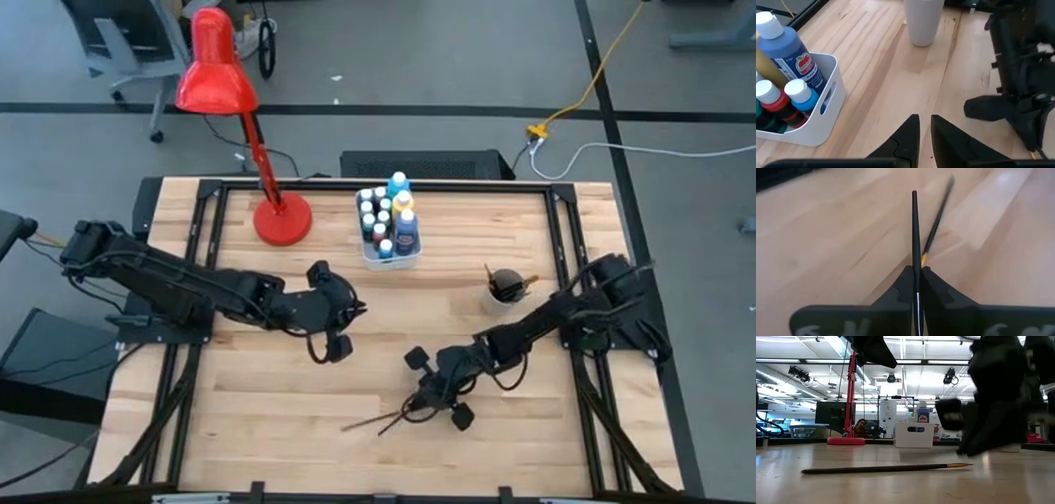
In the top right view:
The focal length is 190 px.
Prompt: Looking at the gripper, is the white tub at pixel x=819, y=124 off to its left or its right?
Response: left

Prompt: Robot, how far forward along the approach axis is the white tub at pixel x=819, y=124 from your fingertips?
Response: ~0.138m

